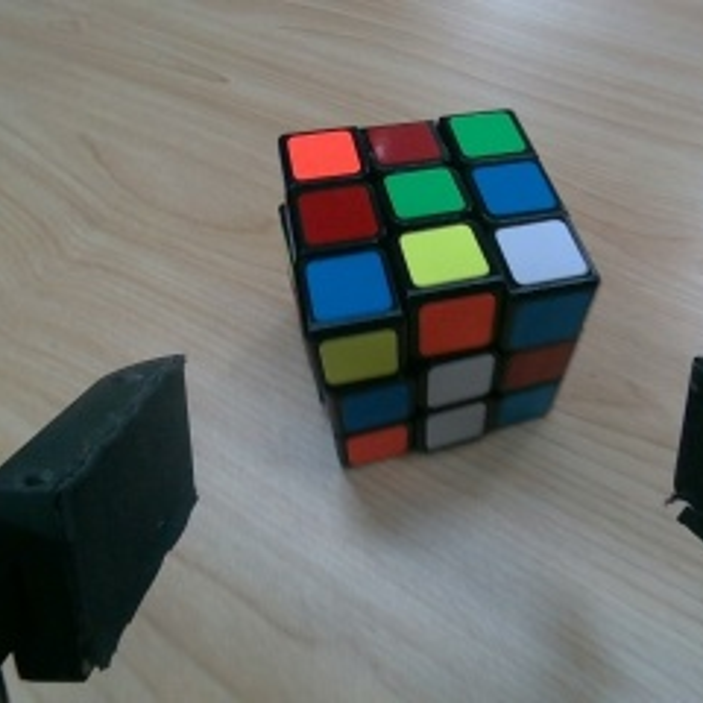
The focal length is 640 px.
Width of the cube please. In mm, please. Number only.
56
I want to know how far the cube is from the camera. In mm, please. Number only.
117
